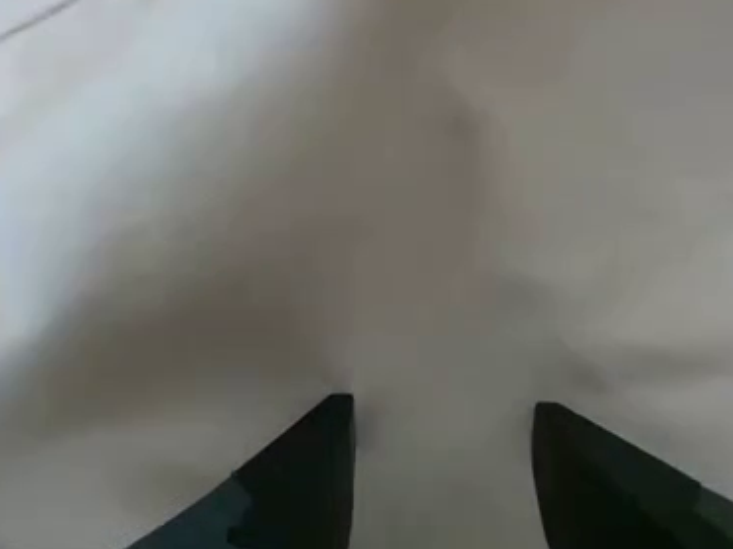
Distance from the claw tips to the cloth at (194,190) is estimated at 62 mm.
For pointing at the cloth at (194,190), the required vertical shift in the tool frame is up.
